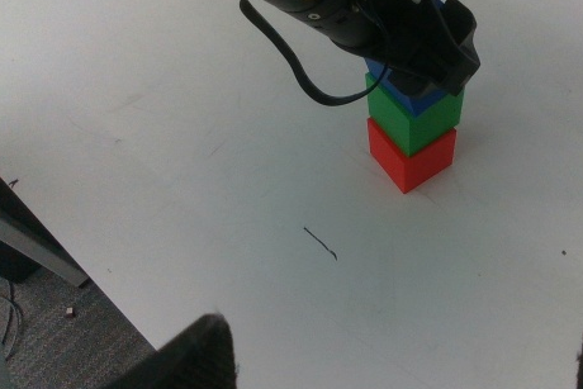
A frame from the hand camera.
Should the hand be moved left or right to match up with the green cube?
Right

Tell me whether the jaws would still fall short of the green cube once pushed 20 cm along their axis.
Yes

